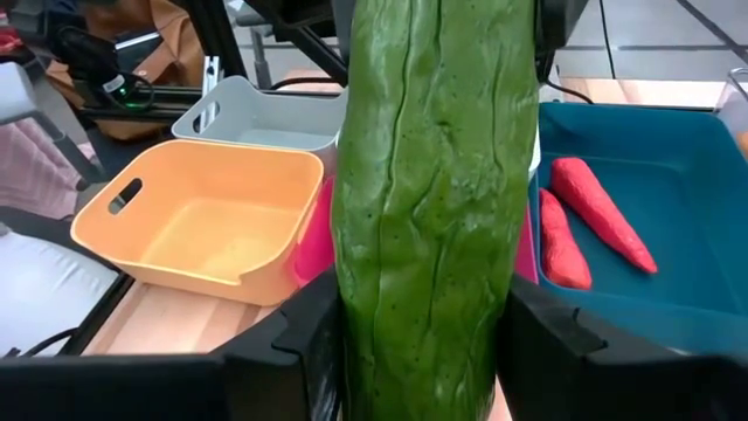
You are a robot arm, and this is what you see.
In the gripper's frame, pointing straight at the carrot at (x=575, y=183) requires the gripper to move down.
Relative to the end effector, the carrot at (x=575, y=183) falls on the right.
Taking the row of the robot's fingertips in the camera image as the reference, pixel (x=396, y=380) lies below it.
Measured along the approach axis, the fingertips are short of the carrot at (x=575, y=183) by 0.283 m.
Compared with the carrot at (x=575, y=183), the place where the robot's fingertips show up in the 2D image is lower.
